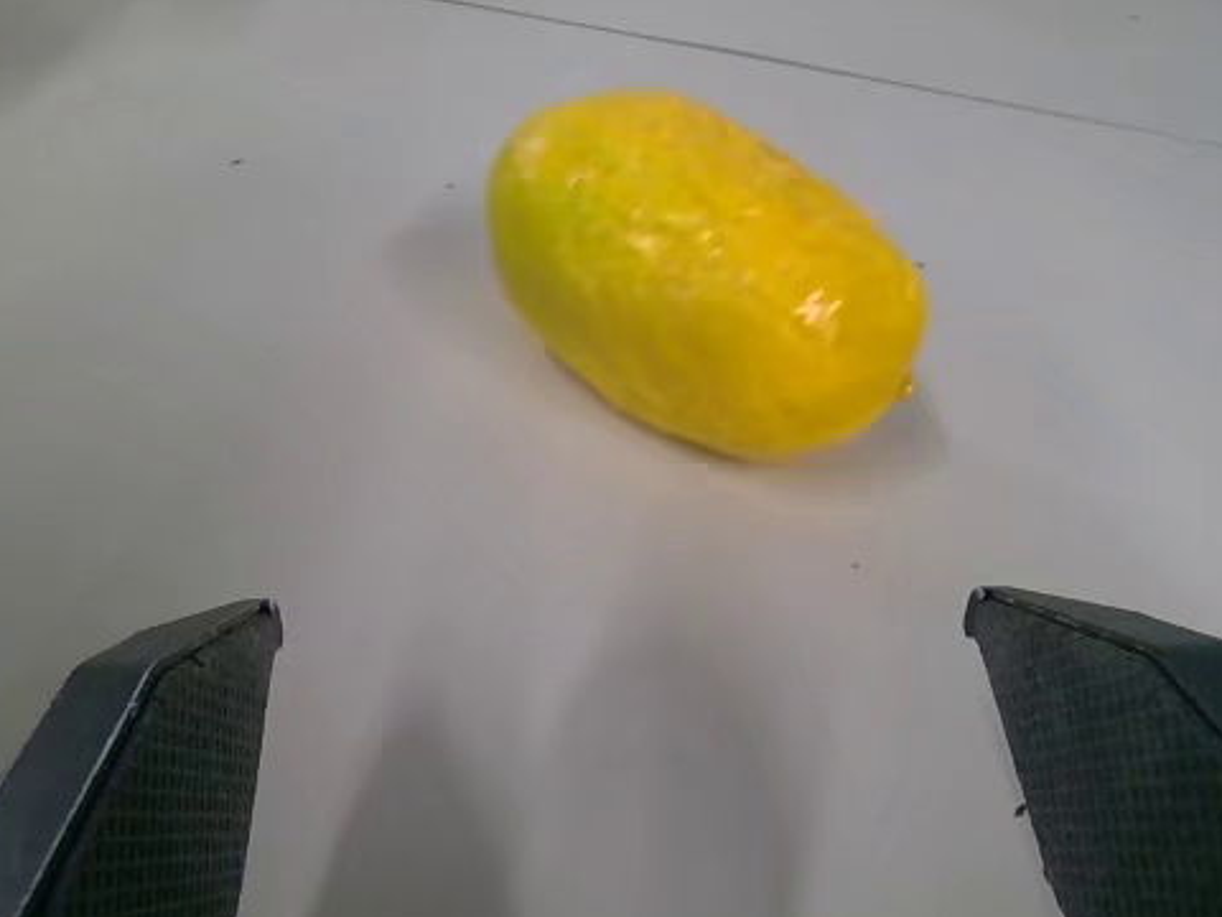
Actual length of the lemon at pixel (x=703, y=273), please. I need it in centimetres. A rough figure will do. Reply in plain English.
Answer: Looks like 8 cm.
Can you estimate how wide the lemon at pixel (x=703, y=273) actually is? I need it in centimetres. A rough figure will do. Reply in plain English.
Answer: Around 5 cm across.
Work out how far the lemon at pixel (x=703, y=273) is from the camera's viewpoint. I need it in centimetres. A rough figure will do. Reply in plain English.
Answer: Estimated at 15 cm.
